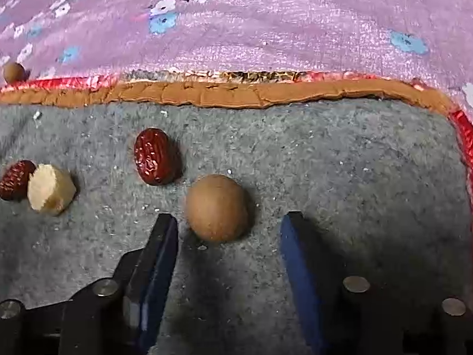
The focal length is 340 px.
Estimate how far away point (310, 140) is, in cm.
14.1
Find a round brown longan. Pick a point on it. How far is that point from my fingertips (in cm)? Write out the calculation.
Where the fingertips would meet: at (230, 229), depth ≈ 12.9 cm
Round brown longan: at (217, 208), depth ≈ 11.7 cm
Ahead = object depth - fingertip depth = 11.7 - 12.9 = -1.2 cm
Right of the fingertips ≈ -0.5 cm
Down from the fingertips ≈ -1.1 cm
Total distance = √(ahead² + right² + down²) = √((-1.2)² + (-0.5)² + (-1.1)²) = 1.7 cm
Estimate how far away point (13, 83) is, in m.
0.237
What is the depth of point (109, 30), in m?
0.265
